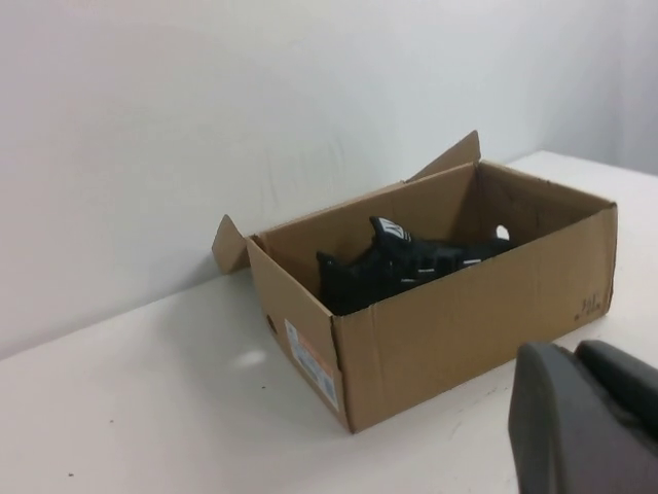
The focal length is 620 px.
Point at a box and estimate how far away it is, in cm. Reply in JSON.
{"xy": [463, 320], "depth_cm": 57.1}
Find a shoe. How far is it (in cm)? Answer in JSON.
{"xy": [401, 268], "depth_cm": 66.4}
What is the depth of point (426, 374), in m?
0.577
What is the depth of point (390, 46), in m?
0.904
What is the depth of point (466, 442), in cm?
53.7
